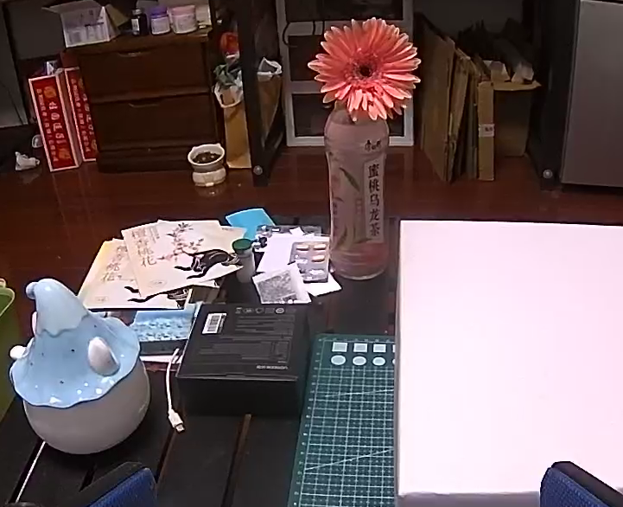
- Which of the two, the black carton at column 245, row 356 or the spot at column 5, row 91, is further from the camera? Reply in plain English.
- For the black carton at column 245, row 356 versus the spot at column 5, row 91, the deeper object is the spot at column 5, row 91.
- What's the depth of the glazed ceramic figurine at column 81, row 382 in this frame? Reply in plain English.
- The camera depth at the glazed ceramic figurine at column 81, row 382 is 18.1 inches.
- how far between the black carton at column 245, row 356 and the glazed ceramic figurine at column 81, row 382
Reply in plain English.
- The vector from the black carton at column 245, row 356 to the glazed ceramic figurine at column 81, row 382 has a length of 5.5 inches.
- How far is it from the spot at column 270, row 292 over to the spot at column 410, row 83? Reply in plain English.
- The spot at column 270, row 292 and the spot at column 410, row 83 sit about 10.2 inches from each other.
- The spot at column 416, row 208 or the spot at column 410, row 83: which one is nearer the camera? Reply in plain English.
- In this photo, of the spot at column 416, row 208 and the spot at column 410, row 83, the one closer to the camera is the spot at column 410, row 83.
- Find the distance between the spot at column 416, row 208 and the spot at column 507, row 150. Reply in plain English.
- The real-world distance between the spot at column 416, row 208 and the spot at column 507, row 150 is approximately 18.2 inches.
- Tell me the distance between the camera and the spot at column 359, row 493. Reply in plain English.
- From where the picture was taken, the spot at column 359, row 493 is about 17.8 inches away.
